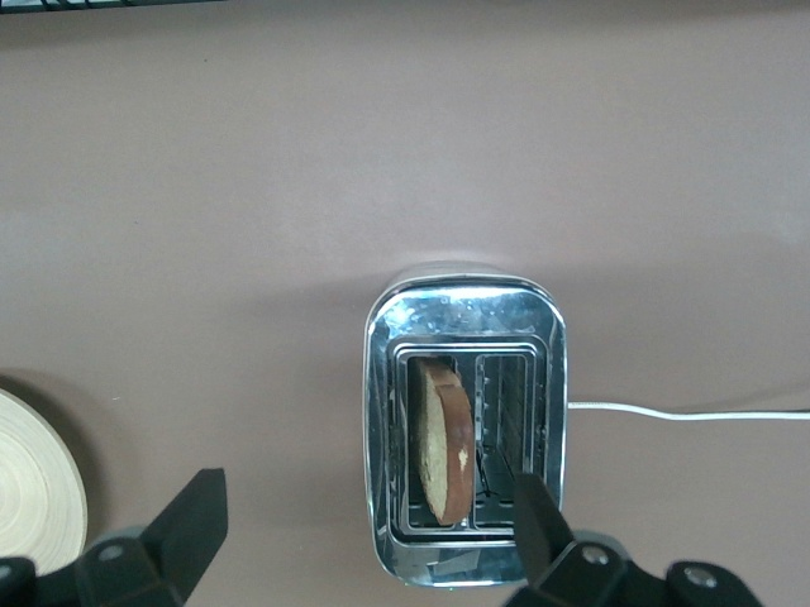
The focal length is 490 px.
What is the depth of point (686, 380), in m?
0.551
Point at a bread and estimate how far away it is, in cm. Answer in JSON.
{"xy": [446, 430], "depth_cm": 32.7}
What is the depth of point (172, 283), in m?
0.545
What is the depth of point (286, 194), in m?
0.532
